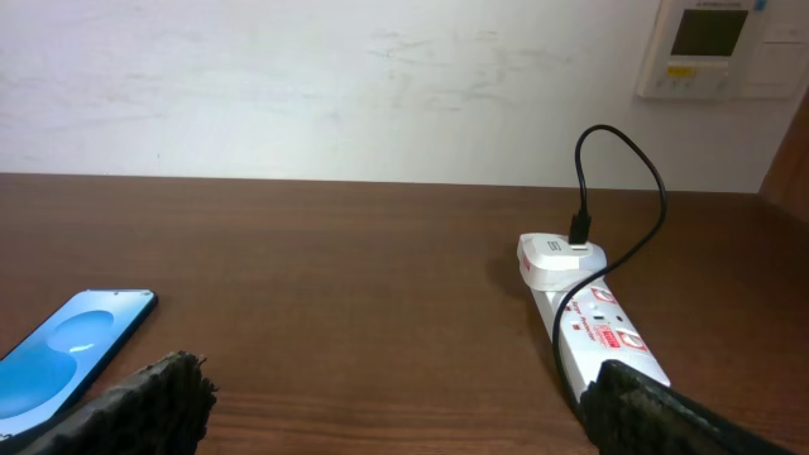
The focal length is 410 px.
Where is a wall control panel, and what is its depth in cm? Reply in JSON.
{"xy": [708, 44], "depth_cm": 52.3}
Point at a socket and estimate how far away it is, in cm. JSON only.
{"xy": [609, 324], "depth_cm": 32.4}
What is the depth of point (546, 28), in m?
0.53
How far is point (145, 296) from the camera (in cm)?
36.4
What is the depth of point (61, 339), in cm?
31.8
